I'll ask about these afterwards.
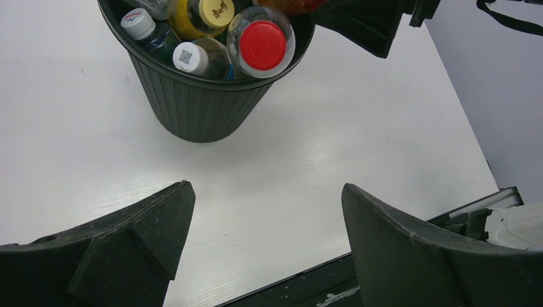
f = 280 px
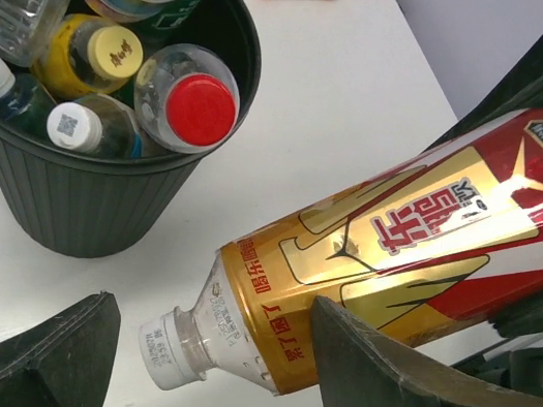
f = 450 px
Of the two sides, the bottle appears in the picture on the right.
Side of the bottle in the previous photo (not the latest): left.
